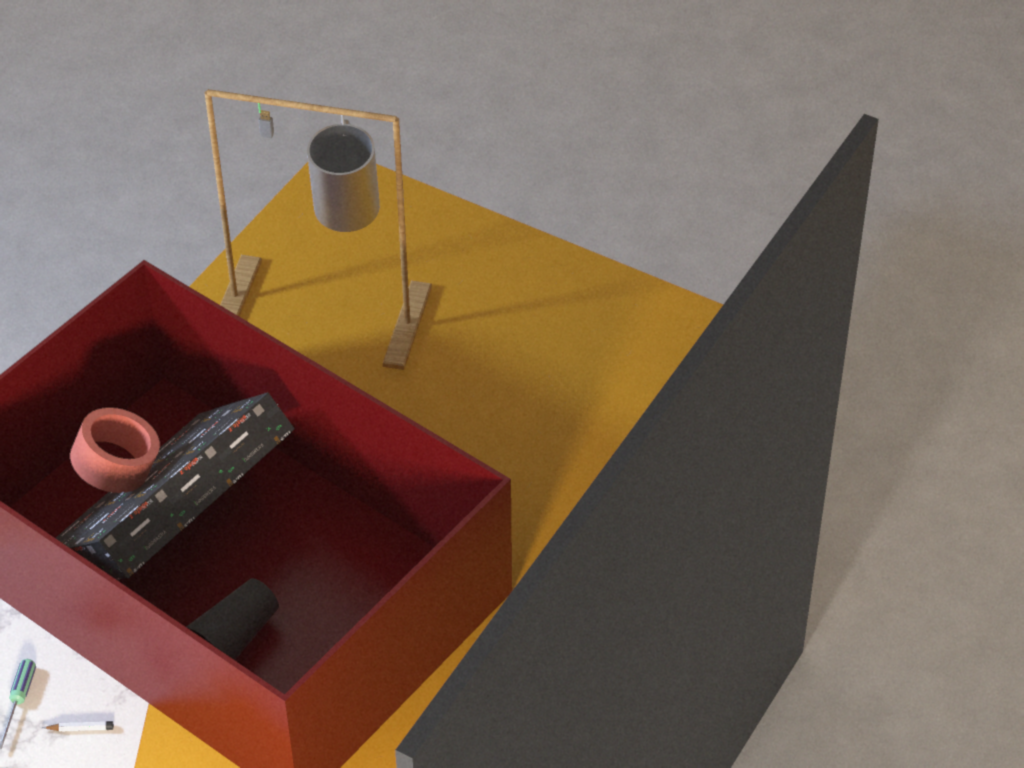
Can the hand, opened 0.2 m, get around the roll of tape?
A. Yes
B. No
A
